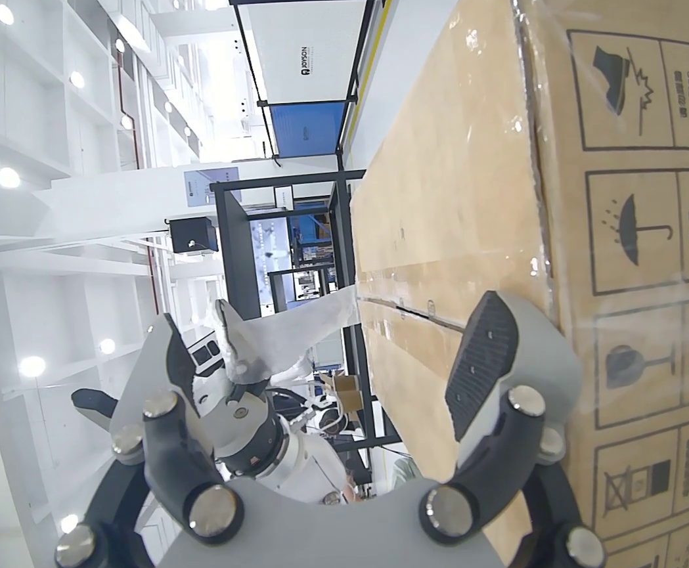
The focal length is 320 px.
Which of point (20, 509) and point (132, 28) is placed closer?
point (20, 509)

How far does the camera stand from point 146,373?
0.092 m

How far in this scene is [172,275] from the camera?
16.651 ft

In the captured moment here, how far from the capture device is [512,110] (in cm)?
8.5

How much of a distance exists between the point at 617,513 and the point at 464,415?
5.4 cm

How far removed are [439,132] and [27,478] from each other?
415.3 cm

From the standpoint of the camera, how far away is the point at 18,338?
109.50 inches

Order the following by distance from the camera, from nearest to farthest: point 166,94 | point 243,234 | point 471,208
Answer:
point 471,208
point 243,234
point 166,94

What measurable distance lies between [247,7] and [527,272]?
2.592 metres

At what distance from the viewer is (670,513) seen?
0.282 ft

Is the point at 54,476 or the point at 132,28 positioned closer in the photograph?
the point at 54,476

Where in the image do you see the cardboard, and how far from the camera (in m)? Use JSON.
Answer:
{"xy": [494, 164], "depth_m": 0.094}

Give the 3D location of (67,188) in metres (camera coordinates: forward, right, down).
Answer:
(3.326, -2.990, -1.014)

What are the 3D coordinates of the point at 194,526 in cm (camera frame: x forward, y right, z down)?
(5.2, -2.5, 4.1)

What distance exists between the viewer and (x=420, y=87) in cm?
14.0

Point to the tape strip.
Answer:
[305,329]

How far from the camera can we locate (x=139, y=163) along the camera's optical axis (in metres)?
4.339

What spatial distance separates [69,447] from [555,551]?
453.3 cm

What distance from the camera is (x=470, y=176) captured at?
4.28 inches
